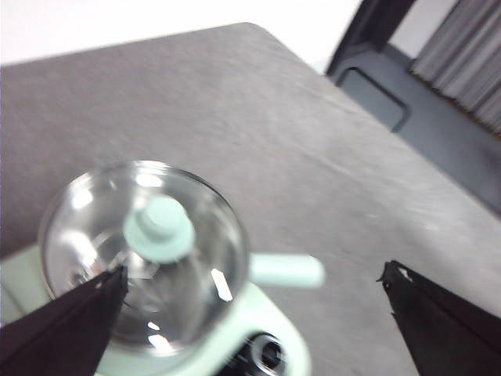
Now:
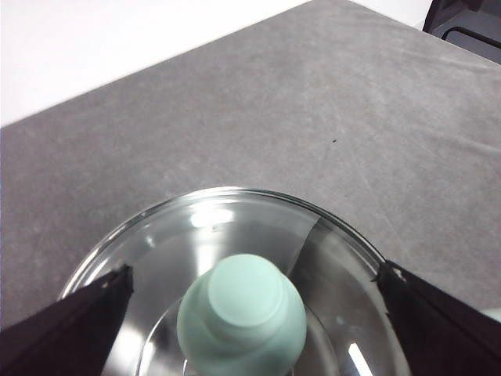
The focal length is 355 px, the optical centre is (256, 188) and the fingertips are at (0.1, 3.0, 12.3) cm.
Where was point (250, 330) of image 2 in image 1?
[167, 230]
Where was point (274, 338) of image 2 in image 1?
[177, 237]
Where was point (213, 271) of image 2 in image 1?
[151, 203]
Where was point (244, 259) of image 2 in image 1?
[168, 200]
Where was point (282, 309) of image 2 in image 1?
[183, 226]
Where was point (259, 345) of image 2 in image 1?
[169, 239]
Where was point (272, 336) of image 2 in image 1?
[176, 236]
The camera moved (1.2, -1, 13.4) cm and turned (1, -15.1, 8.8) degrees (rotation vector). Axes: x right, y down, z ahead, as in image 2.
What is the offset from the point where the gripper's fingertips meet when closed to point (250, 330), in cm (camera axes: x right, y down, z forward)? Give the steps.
In image 1: (167, 230)
Lens distortion: small
Corrected for the turn = (167, 230) rotated by (-1, 15.1, -8.8) degrees = (270, 241)
Shift in y = 241 - 330 = -89 px
Pixels from centre = 241 - 188 = 53 px
Depth = (focal length * move down - pixels from centre * move ahead) / shift = (355 * (-1) - 53 * 13.4) / (-89) = (-355 - 710.2) / (-89) = -1065.2 / (-89) = 12.0 cm
Right of the camera = (x - centre x) * depth / focal length = (250 - 256) * 12.0 / 355 = -0.2 cm
Down from the camera = (y - centre y) * depth / focal length = (330 - 188) * 12.0 / 355 = 4.8 cm
From the fingertips = (right, down, depth) - fingertips = (-0.2, 4.8, 12.0) - (0.1, 3.0, 12.3) = (-0.3, 1.8, -0.3) cm
Is that point where the fingertips would close? maybe
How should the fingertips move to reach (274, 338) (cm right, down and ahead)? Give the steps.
In image 1: (177, 237)
Lens distortion: small
Corrected for the turn = (177, 237) rotated by (-1, 15.1, -8.8) degrees = (280, 246)
Shift in y = 246 - 338 = -92 px
Pixels from centre = 246 - 188 = 58 px
Depth = (focal length * move down - pixels from centre * move ahead) / shift = (355 * (-1) - 58 * 13.4) / (-92) = (-355 - 777.2) / (-92) = -1132.2 / (-92) = 12.3 cm
Right of the camera = (x - centre x) * depth / focal length = (274 - 256) * 12.3 / 355 = 0.6 cm
Down from the camera = (y - centre y) * depth / focal length = (338 - 188) * 12.3 / 355 = 5.2 cm
From the fingertips = (right, down, depth) - fingertips = (0.6, 5.2, 12.3) - (0.1, 3.0, 12.3) = (0.5, 2.2, 0.0) cm
Is that point where the fingertips would close? no
